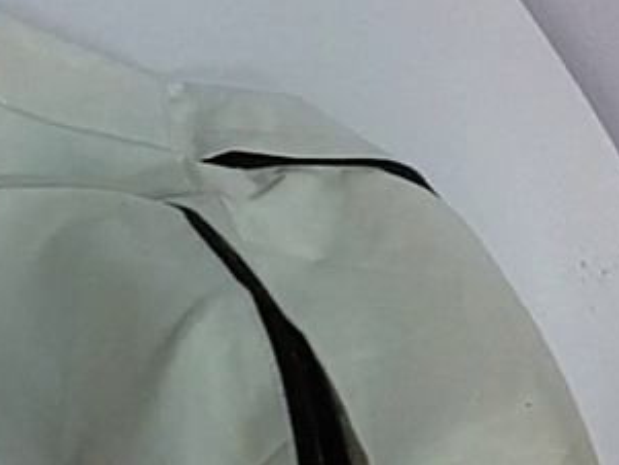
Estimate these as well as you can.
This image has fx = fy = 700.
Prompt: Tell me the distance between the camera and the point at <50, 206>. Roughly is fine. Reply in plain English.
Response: Around 23 cm.

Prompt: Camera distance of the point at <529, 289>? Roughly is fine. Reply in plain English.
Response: It's about 42 cm away.

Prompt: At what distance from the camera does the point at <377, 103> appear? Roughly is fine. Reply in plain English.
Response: It's roughly 42 cm from the lens.

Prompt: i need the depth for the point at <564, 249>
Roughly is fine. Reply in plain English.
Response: I'd say 46 cm.

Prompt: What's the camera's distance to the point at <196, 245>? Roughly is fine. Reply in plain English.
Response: Roughly 23 cm.

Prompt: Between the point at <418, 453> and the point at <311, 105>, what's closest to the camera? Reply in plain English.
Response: Should be the point at <418, 453>.

